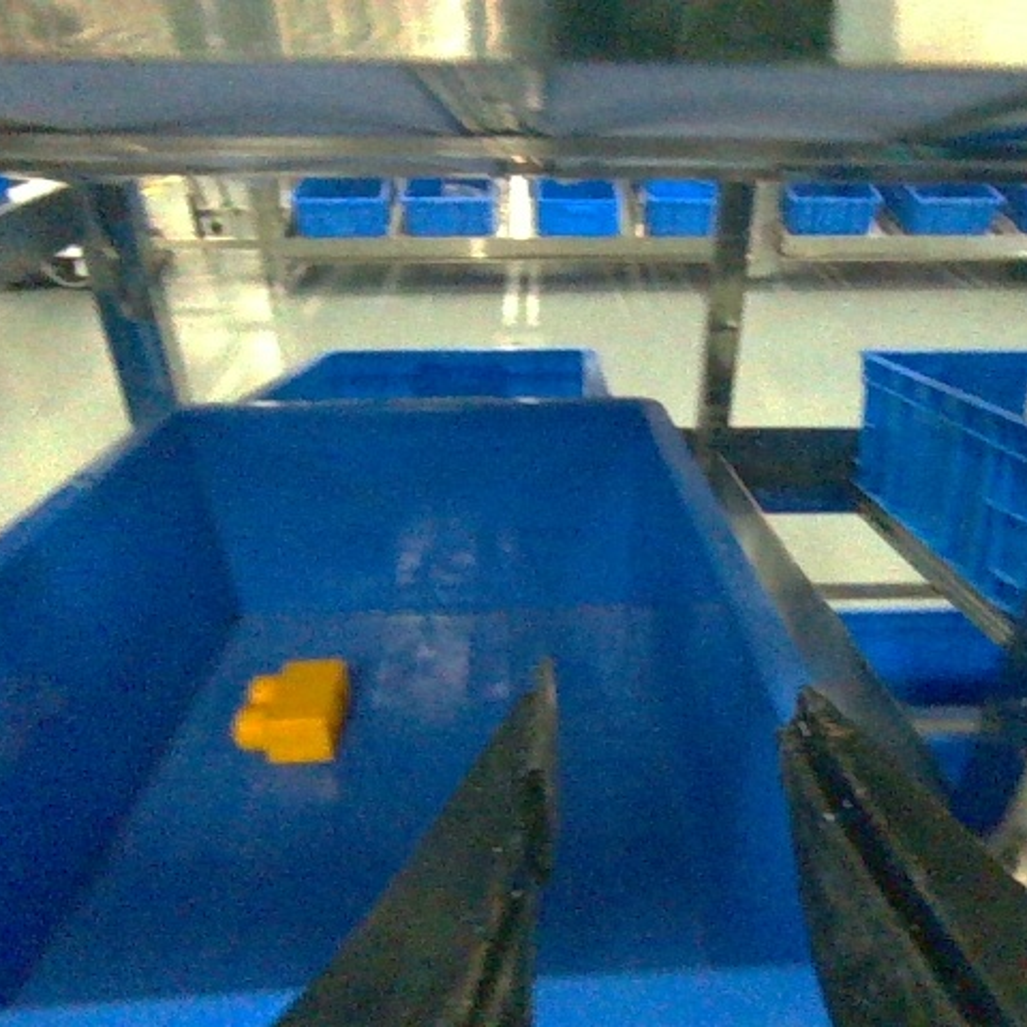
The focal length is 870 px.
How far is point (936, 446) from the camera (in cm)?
85.3
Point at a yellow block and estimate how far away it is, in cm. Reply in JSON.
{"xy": [296, 711], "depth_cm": 51.2}
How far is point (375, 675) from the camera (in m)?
0.599
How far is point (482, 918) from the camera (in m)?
0.068
